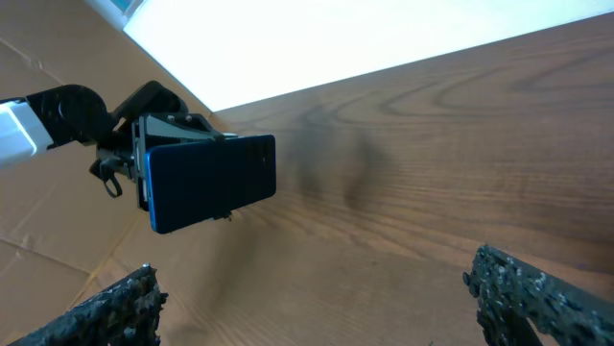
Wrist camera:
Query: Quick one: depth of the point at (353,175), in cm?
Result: That's 47.4 centimeters.
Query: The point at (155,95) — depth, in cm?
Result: Roughly 40.1 centimeters.
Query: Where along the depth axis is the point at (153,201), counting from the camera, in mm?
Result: 241 millimeters or so.
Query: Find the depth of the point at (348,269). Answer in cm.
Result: About 38.0 centimeters.
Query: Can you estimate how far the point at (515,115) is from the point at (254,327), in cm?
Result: The distance is about 42.3 centimeters.
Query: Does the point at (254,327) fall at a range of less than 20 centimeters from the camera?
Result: No
